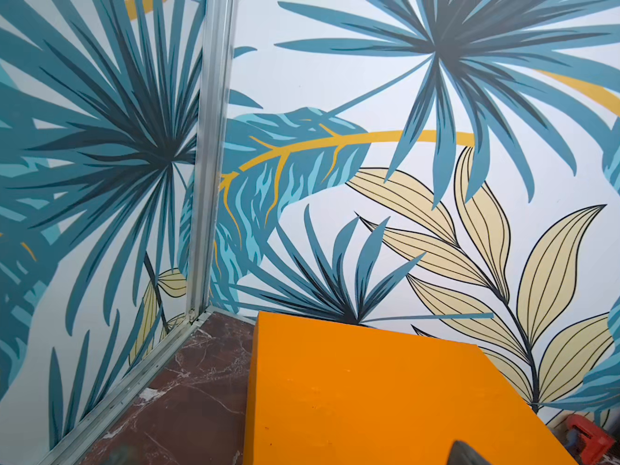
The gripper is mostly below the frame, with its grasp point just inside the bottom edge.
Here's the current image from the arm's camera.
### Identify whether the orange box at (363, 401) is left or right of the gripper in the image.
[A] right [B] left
A

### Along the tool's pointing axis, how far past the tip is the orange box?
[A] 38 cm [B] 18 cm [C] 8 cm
B

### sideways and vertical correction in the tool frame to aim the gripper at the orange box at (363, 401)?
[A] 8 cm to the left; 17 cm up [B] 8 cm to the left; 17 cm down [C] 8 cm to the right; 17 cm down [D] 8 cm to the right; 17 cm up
C

